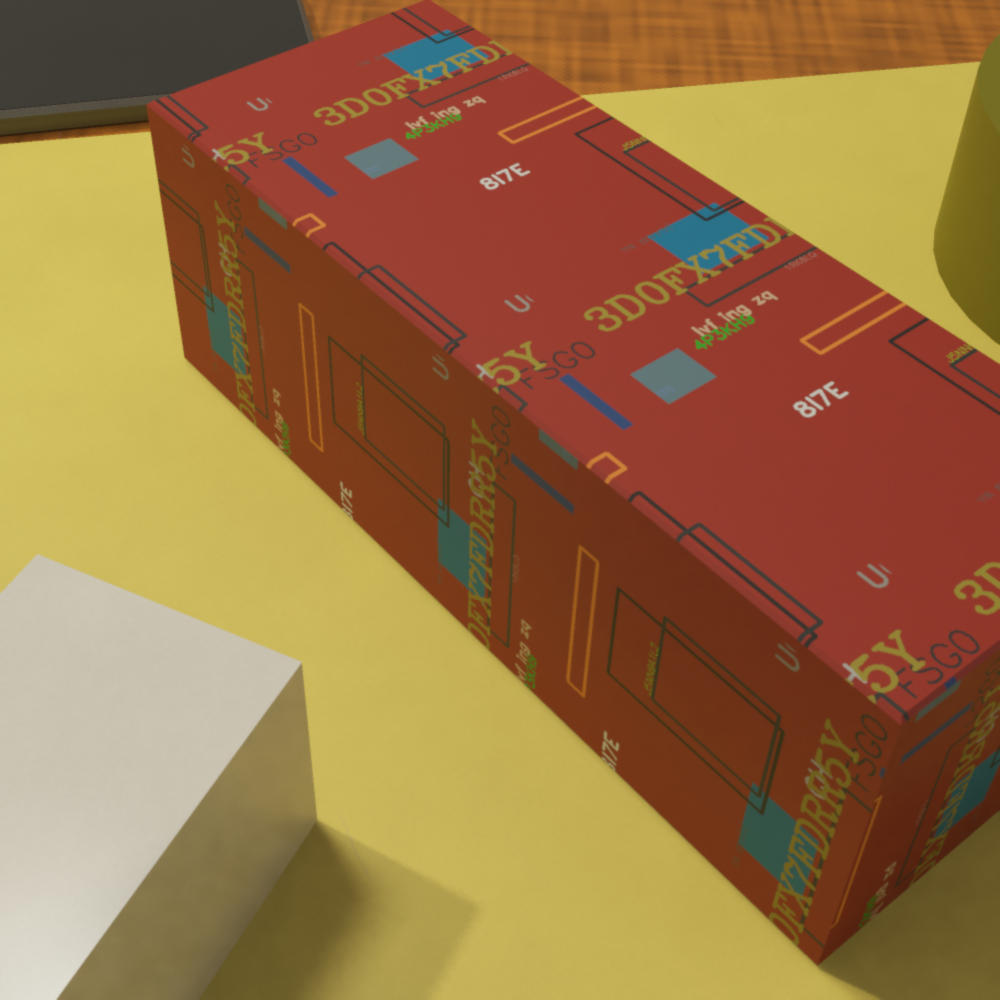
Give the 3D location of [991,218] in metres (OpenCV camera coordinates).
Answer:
(0.117, -0.067, 0.375)

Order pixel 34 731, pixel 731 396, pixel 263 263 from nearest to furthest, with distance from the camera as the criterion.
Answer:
pixel 34 731
pixel 731 396
pixel 263 263

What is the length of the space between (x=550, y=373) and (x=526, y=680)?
6.8 centimetres

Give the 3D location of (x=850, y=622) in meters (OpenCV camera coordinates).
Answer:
(0.051, 0.018, 0.231)

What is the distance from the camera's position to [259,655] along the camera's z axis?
0.25 metres

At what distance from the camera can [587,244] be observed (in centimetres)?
29.4

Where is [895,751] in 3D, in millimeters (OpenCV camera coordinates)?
(56, 36, 225)

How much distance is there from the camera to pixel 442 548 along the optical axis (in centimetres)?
31.0

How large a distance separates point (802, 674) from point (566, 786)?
0.07 m

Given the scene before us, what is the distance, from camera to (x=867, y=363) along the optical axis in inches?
10.72

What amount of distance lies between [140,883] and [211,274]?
0.15m

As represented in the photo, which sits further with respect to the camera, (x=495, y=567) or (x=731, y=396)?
(x=495, y=567)

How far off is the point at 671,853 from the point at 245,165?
0.507ft

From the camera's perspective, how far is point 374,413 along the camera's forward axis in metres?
0.31

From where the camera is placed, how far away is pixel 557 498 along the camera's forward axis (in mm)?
265

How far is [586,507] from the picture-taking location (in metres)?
0.26

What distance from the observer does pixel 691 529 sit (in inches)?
9.58

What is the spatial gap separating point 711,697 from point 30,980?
11.1cm

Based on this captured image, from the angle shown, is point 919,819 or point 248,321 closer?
point 919,819

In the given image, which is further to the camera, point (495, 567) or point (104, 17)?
point (104, 17)

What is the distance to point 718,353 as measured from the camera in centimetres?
27.3

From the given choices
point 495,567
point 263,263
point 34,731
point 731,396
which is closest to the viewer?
point 34,731

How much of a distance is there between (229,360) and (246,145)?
0.06 metres
